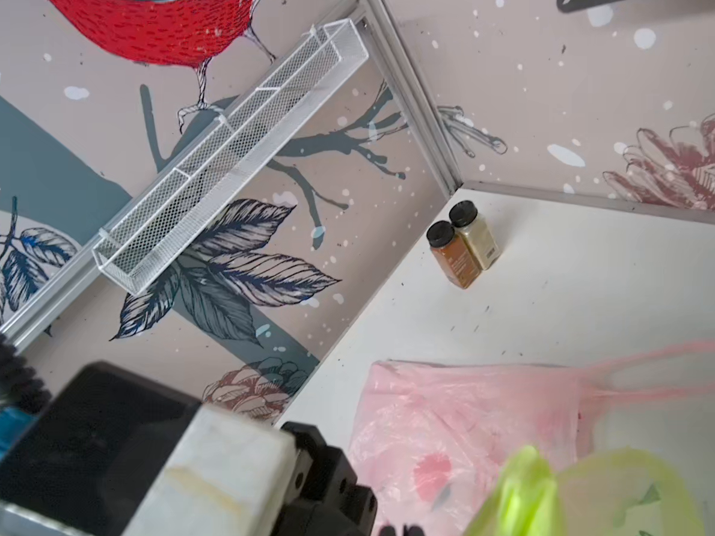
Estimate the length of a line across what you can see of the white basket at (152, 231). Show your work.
Physical size ≈ 9.3 cm
Opposite edges: (208, 128), (254, 174)
Apparent size = √((254 − 208)² + (174 − 128)²) = 65 px
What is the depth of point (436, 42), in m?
0.662
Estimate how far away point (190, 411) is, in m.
0.087
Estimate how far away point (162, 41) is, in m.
0.529
